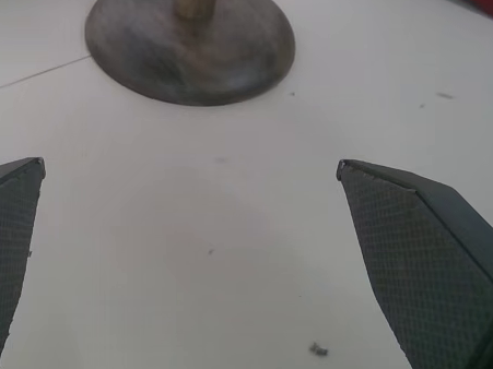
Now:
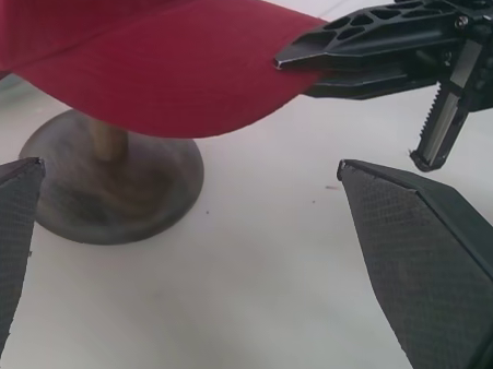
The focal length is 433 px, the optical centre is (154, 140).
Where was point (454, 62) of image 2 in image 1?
out of view
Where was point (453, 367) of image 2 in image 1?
on the gripper
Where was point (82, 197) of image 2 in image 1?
[155, 50]
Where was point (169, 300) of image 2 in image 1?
[236, 166]
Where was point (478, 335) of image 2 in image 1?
on the gripper
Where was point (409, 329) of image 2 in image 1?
on the gripper
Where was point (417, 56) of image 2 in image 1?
out of view
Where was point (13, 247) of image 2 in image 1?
on the gripper
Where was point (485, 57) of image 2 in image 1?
out of view
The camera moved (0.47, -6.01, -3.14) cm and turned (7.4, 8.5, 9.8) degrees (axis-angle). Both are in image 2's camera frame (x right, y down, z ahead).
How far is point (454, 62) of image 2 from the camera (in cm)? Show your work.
In image 1: out of view, so can't triangulate
Depth ≈ 16.9 cm
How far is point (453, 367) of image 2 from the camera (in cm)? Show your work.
In image 1: it moves with the camera, so can't triangulate
Depth ≈ 6.2 cm
